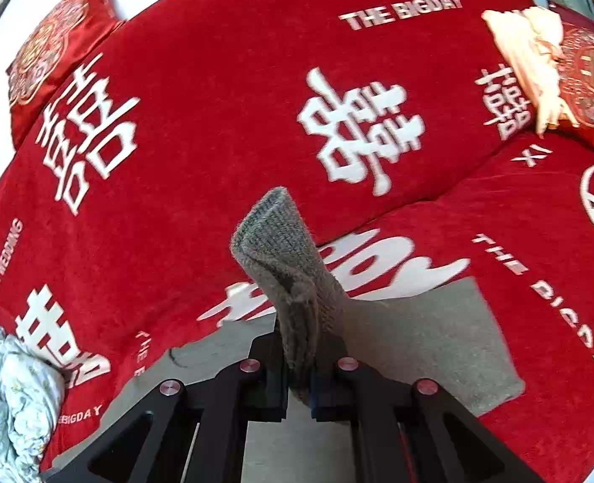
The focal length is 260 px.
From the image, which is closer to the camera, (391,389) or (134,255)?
(391,389)

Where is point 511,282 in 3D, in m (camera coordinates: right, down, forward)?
(0.259, 0.047, 0.232)

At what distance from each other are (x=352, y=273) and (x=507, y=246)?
24.1 centimetres

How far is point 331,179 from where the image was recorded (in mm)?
357

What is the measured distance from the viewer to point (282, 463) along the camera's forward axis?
18.4 centimetres

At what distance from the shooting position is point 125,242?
353 millimetres

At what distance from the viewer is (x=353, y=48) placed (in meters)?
0.326

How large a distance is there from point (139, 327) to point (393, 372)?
46.4 centimetres

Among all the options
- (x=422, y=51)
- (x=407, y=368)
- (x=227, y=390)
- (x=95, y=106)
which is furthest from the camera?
(x=422, y=51)

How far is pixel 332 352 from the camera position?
8.6 centimetres

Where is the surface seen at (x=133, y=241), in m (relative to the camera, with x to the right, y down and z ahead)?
(-0.259, -0.002, 0.354)

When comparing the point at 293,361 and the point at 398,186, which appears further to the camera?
the point at 398,186

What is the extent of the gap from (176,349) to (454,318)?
0.419 m

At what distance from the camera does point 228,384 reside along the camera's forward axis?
67 mm

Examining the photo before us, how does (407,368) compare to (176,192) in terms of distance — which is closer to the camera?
(407,368)

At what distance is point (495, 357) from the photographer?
0.174 m

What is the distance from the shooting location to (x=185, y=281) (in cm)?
38.2

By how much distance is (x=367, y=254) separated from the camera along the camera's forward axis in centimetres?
37.2

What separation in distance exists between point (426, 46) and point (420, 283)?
16.18 inches

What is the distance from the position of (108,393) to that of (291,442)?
50.5 cm

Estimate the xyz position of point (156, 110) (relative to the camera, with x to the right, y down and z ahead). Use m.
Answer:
(-0.209, -0.197, 0.310)

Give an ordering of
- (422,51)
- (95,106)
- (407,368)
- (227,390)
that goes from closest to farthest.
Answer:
(227,390) < (407,368) < (95,106) < (422,51)

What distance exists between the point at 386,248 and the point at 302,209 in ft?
0.444
